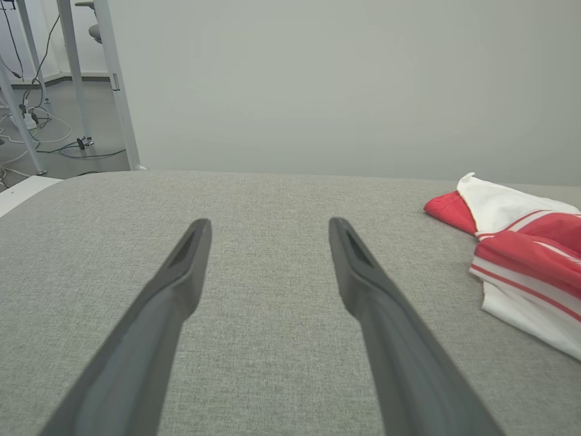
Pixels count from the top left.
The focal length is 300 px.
How far back from the lens is the spot at pixel 43,213 (meters)? Answer: 0.325
Depth comparison between the spot at pixel 103,183 and the spot at pixel 514,57: which is farther? Answer: spot at pixel 514,57
what is distance of the spot at pixel 167,17 to the camera
Report lengths in meters. Answer: 0.510
